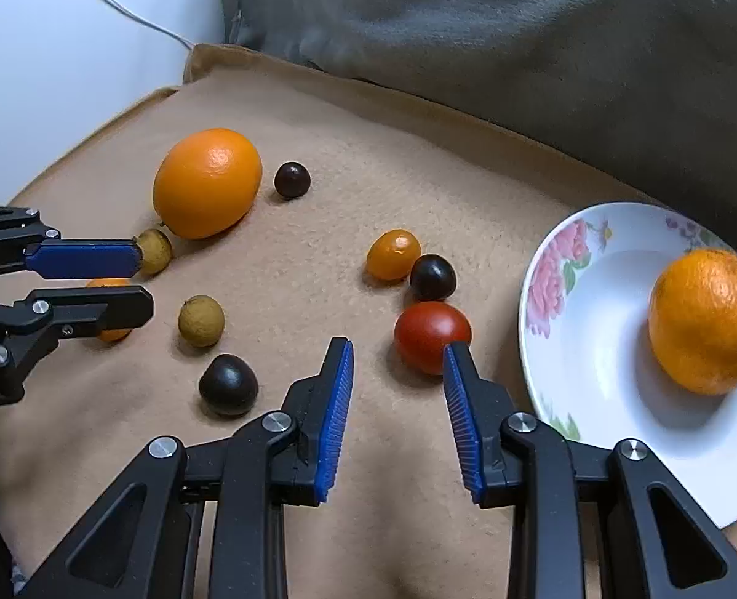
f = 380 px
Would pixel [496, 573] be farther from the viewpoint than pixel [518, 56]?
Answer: no
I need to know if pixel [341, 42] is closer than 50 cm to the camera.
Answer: yes
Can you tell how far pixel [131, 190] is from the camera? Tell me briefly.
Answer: Close to 26.0 cm.
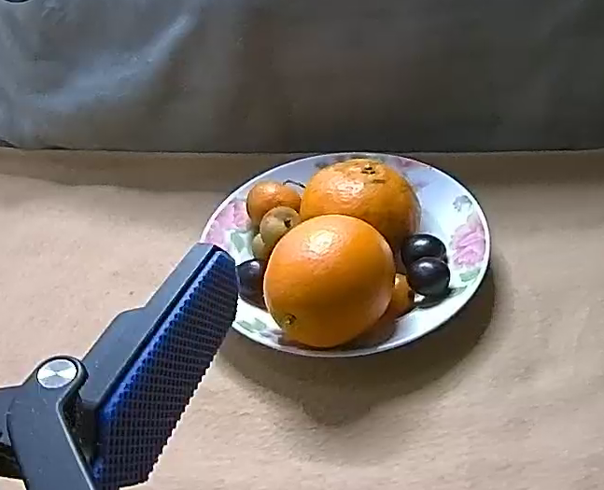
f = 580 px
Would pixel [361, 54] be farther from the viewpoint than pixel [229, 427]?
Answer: yes
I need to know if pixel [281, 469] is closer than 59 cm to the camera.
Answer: yes
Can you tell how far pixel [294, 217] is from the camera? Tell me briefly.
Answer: Close to 34.4 cm.
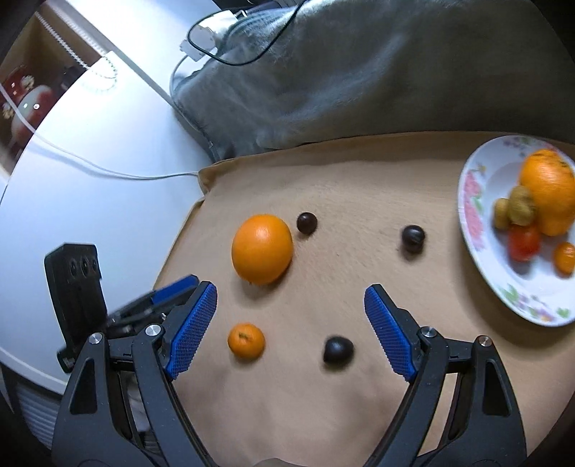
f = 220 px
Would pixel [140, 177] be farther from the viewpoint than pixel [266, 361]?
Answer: yes
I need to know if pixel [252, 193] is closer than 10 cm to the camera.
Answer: no
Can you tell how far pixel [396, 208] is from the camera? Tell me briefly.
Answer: Close to 19.9 cm.
